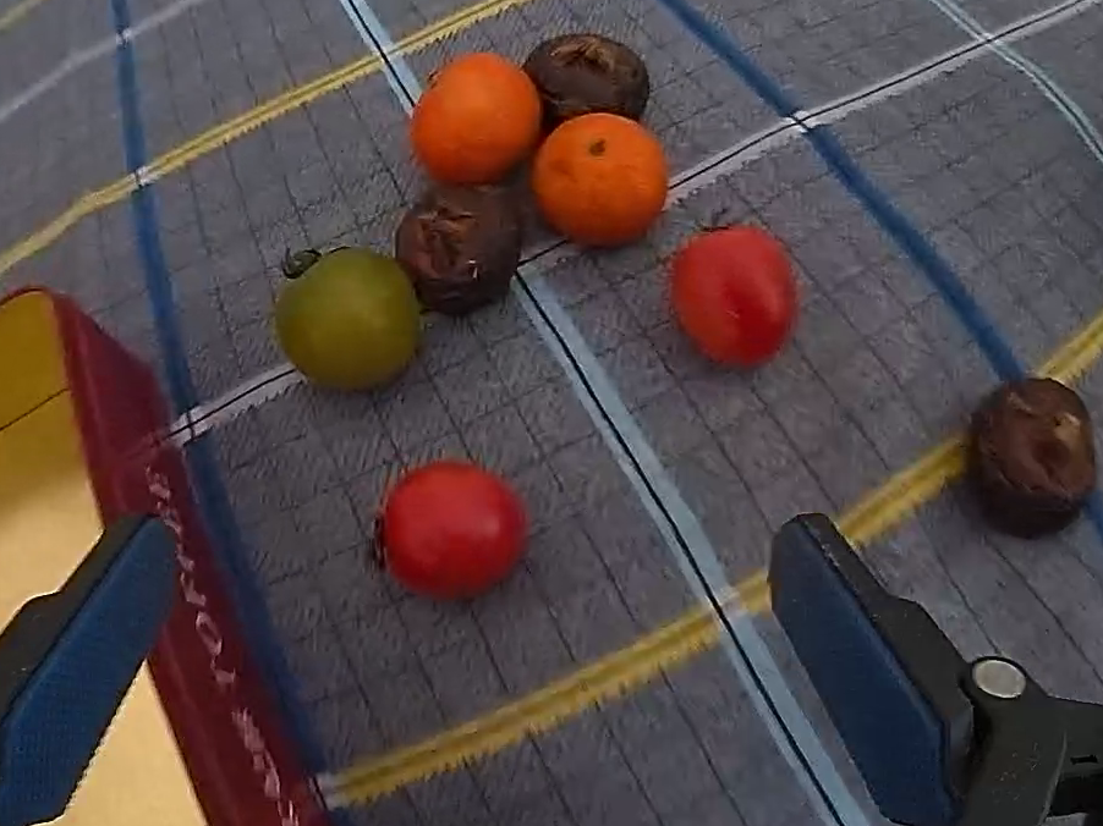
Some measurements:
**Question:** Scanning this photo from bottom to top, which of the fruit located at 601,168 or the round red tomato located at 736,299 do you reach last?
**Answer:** the fruit

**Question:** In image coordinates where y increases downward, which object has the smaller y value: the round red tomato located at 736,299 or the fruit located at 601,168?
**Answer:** the fruit

